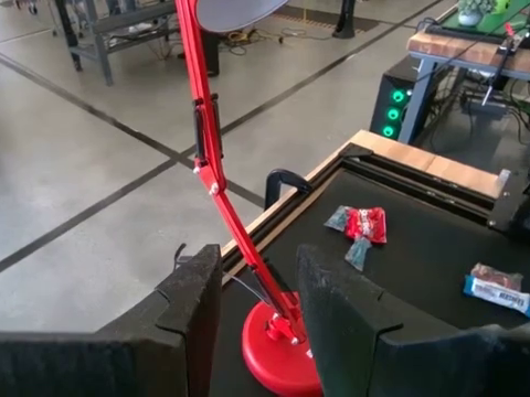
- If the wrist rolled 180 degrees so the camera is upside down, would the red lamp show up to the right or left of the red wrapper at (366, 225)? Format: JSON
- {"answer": "right"}
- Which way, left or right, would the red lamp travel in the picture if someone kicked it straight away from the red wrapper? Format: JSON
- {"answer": "left"}
